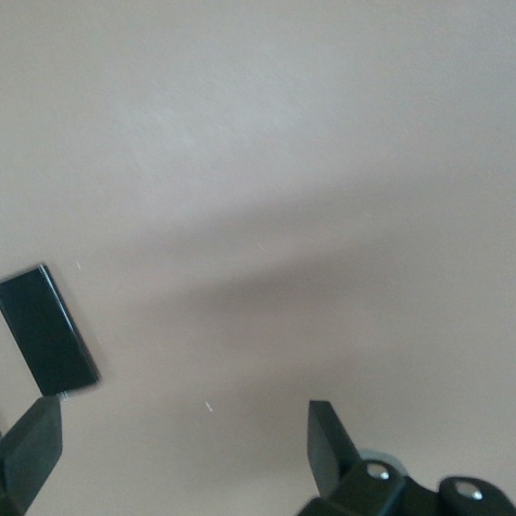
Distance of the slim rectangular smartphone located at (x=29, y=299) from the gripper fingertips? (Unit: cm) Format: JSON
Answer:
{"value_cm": 38.3}
